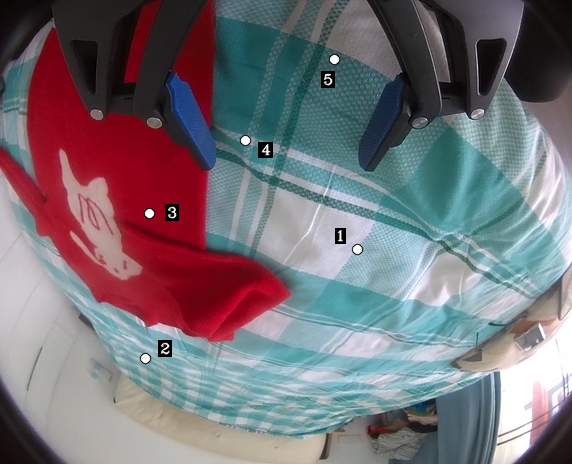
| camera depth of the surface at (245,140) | 12.8 cm |
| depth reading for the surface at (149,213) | 17.7 cm |
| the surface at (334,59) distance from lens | 8.5 cm |
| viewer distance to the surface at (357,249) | 17.6 cm |
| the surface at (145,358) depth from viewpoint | 77.9 cm |
